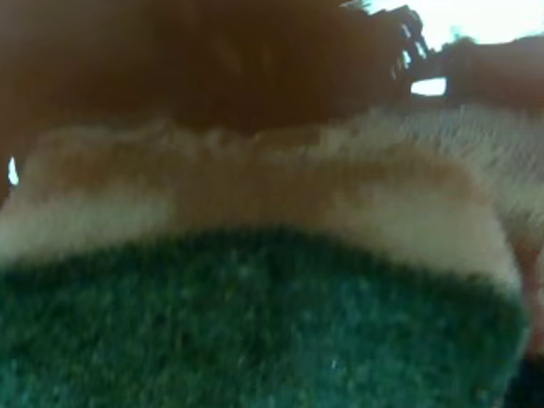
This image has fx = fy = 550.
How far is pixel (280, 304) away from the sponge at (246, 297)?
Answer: I get 4 mm.
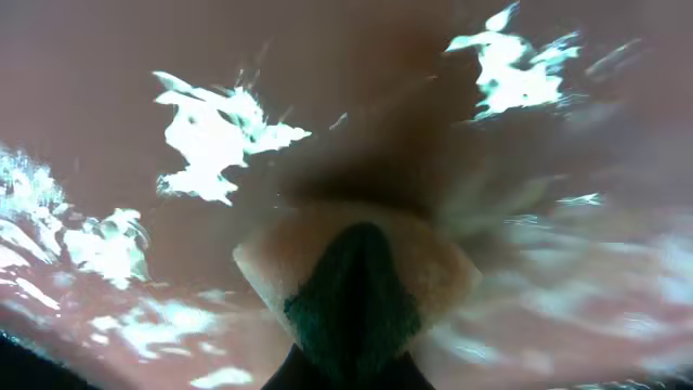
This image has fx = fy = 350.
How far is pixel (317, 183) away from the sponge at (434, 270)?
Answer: I get 32 mm.
